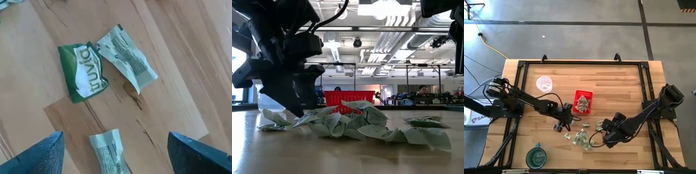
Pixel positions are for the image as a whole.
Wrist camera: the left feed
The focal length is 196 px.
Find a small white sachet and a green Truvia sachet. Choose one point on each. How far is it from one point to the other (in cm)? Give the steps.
Small white sachet: at (111, 161), depth ≈ 18.3 cm
Green Truvia sachet: at (83, 71), depth ≈ 17.5 cm
Difference across the image ≈ 8.6 cm
Depth difference = 18.3 − 17.5 = 0.8 cm
Straight-line distance = √(difference across the image² + depth difference²) = √(8.6² + 0.8²) = 8.6 cm
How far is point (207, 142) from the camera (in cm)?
19.7
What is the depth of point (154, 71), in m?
0.188
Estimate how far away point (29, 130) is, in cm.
17.8
